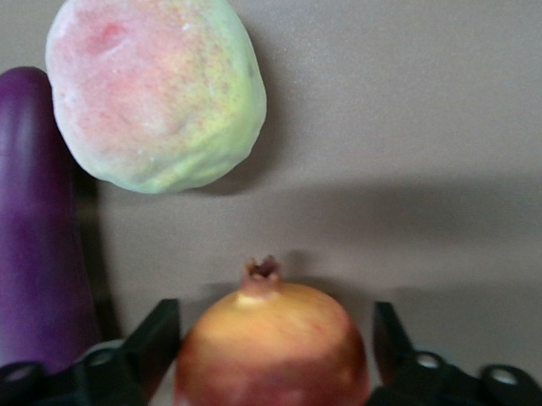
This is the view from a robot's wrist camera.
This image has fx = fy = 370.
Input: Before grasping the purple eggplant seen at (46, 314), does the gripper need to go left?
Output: yes
